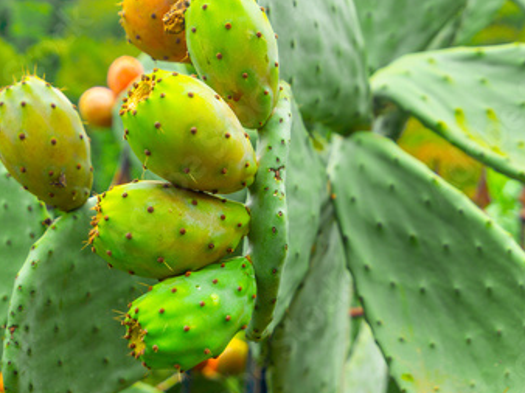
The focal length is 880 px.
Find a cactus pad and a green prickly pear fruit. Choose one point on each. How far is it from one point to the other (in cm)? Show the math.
Cactus pad: pixel (269, 213), depth ≈ 43.5 cm
Green prickly pear fruit: pixel (165, 229), depth ≈ 40.9 cm
Gap in the image plane ≈ 5.0 cm
Depth gap = 43.5 - 40.9 = 2.6 cm
Distance = sqrt(gap in the image plane^2 + depth gap^2) = sqrt(5.0^2 + 2.6^2) = 5.6 cm
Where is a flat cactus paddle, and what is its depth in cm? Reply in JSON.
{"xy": [67, 326], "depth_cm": 51.3}
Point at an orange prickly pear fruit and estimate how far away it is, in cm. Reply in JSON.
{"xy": [152, 13], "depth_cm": 50.0}
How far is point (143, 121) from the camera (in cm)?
40.8
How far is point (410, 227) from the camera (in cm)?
60.7
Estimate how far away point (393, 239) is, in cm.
61.3
